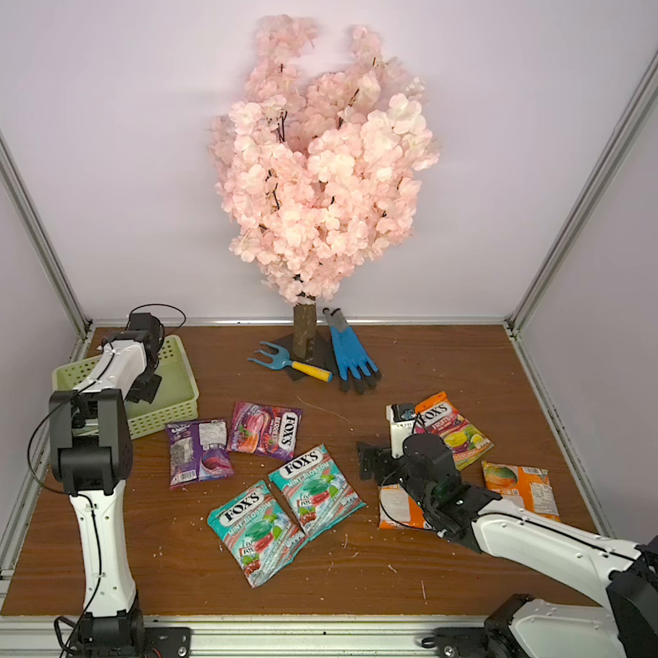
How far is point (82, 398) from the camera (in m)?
0.63
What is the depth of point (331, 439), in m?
1.01
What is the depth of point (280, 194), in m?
0.68
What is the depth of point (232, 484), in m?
0.94
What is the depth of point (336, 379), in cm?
109.6
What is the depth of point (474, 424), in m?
1.01
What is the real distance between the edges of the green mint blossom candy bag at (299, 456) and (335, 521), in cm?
14.5
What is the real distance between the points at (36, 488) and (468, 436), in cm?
92.8
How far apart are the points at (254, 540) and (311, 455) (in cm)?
20.8
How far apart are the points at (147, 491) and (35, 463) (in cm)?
29.8
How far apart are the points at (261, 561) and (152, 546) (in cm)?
21.4
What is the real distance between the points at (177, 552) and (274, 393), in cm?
41.2
